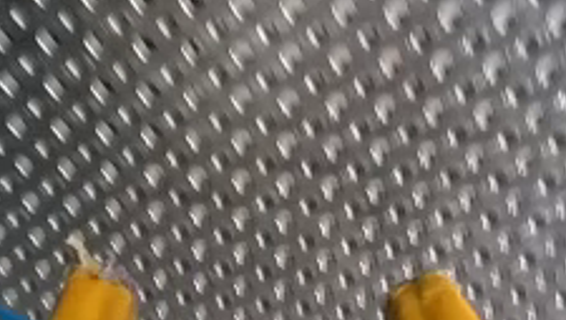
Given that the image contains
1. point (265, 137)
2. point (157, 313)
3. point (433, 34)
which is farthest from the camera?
point (157, 313)

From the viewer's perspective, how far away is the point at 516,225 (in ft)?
1.114

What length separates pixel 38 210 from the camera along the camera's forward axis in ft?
1.166

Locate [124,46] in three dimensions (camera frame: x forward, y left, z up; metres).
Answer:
(0.310, 0.065, 0.046)

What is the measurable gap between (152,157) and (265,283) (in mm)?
85

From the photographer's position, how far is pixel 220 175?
33.7 centimetres

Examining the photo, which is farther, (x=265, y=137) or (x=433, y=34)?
(x=265, y=137)

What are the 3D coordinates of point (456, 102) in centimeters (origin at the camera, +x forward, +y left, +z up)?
(31.2, -7.0, 2.3)

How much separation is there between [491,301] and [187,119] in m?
0.168

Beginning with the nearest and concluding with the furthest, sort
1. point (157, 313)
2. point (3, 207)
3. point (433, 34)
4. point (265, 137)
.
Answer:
point (433, 34), point (265, 137), point (3, 207), point (157, 313)

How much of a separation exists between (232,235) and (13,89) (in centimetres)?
11.8

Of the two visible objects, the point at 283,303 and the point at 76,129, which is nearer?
the point at 76,129

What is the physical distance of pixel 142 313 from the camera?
0.383m

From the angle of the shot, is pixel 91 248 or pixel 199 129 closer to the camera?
pixel 199 129

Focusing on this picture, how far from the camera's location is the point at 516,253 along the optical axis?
1.139 ft

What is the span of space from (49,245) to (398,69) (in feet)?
0.618

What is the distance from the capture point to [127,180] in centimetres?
34.3

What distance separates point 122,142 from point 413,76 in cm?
12.9

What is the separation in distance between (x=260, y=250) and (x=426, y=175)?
0.086 metres

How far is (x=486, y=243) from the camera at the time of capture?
345mm

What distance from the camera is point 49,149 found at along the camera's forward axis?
341 mm

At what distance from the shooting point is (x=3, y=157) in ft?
1.121

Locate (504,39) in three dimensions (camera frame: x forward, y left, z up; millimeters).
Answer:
(297, -85, 46)
